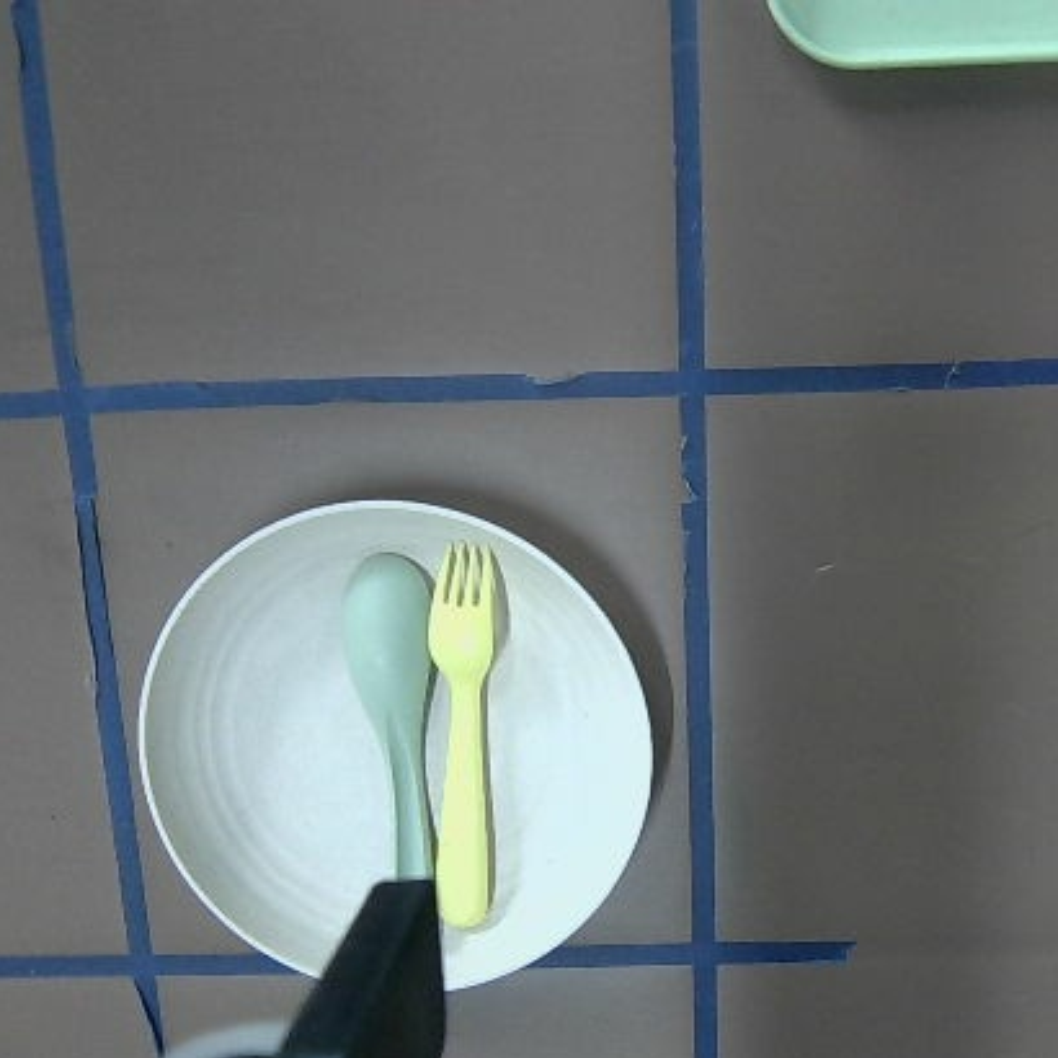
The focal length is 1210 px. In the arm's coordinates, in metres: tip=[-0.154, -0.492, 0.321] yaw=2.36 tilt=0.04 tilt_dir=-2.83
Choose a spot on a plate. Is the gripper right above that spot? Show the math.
Plate: pixel (256, 778)
Where the gripper would land: (747, 571)
Gap right in the image ≈ -0.202 m
Gap up in the image ≈ -0.081 m
Image right, in the arm's axes = (cos(yaw), sin(yaw)) = (cos(2.36), sin(2.36)) = (-0.710, 0.704)
Image up, in the arm's axes = (-sin(yaw), cos(yaw)) = (-0.704, -0.710)
Move = gap right · image right + gap up · image up = -0.202 · (-0.710, 0.704) + (-0.081) · (-0.704, -0.710) = (0.200, -0.085) m
New position = tip + move = (-0.154, -0.492) + (0.200, -0.085) = (0.046, -0.577) m
Distance to move = √(0.200² + (-0.085)²) = 0.217 m
Lined up (within 0.02 m)? 0.217 ≥ 0.02, so no
